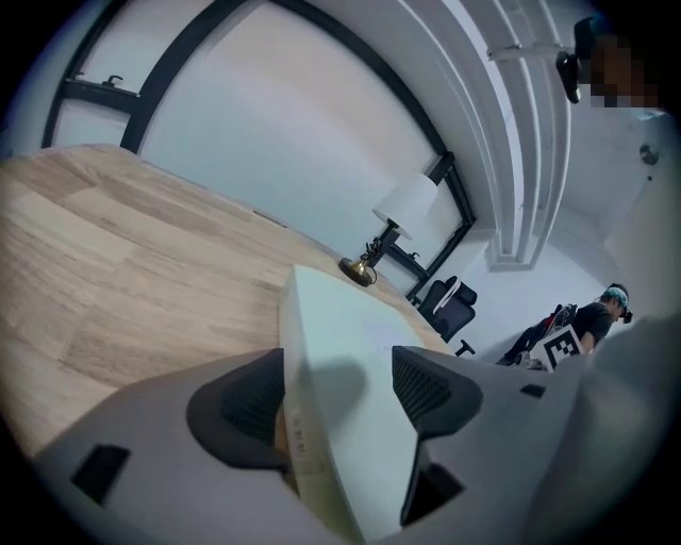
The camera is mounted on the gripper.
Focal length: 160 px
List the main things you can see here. Gripper, pale box-like object, wooden table, lamp, windows, office chair, person, black-and-white marker
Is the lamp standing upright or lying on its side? The lamp is standing upright on its base.
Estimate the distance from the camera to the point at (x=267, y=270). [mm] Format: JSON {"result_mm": 258}
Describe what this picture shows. A gripper with dark finger pads holds a pale, box-like object by a wooden table, in a room with a lamp, large windows and a person in the background.
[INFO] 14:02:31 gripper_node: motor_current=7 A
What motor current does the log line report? 7 A
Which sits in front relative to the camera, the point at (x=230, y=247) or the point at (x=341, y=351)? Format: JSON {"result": "point at (x=341, y=351)"}
